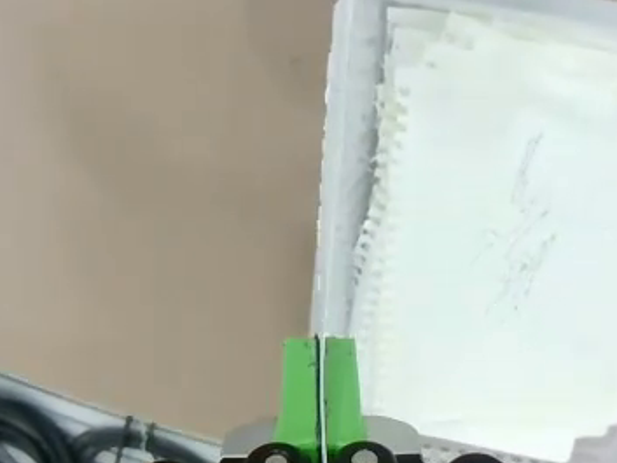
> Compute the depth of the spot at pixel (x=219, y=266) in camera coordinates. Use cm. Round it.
Around 39 centimeters
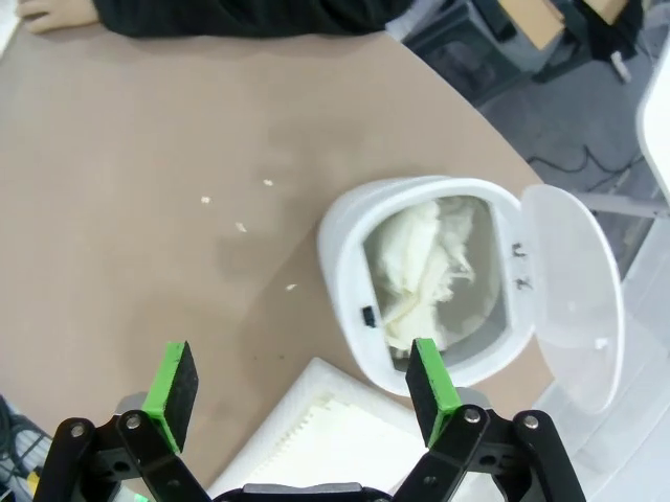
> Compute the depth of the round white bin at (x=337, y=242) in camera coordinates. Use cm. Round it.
Around 22 centimeters
